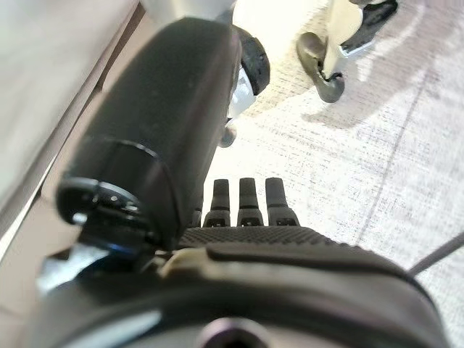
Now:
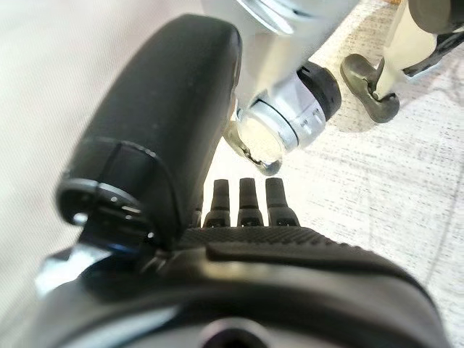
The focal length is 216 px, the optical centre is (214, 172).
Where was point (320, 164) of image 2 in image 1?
[270, 139]
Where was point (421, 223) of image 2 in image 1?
[352, 197]
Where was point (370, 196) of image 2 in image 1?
[311, 170]
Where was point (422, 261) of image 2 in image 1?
[349, 230]
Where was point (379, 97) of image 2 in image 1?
[326, 76]
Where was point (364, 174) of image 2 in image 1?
[308, 150]
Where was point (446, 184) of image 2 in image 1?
[377, 163]
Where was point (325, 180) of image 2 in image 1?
[273, 154]
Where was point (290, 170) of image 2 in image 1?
[243, 142]
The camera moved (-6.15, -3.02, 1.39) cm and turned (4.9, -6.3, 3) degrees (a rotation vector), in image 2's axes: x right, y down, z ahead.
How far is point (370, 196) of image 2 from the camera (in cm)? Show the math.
Match in image 1: (311, 170)
Lens distortion: small
Corrected for the turn = (311, 170) rotated by (-4.9, 6.3, -3) degrees = (342, 183)
Shift in x = 342 - 370 = -28 px
Pixels from centre = 342 - 214 = 128 px
Depth = (focal length · move right - pixels from centre · move ahead) / shift = (216 · (-6.15) - 128 · 1.39) / (-28) = (-1328.4 - 177.92) / (-28) = -1506.32 / (-28) = 53.8 cm
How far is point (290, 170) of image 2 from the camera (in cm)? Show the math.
Match in image 1: (243, 142)
Lens distortion: small
Corrected for the turn = (243, 142) rotated by (-4.9, 6.3, -3) degrees = (266, 158)
Shift in x = 266 - 290 = -24 px
Pixels from centre = 266 - 214 = 52 px
Depth = (focal length · move right - pixels from centre · move ahead) / shift = (216 · (-6.15) - 52 · 1.39) / (-24) = (-1328.4 - 72.28) / (-24) = -1400.68 / (-24) = 58.4 cm
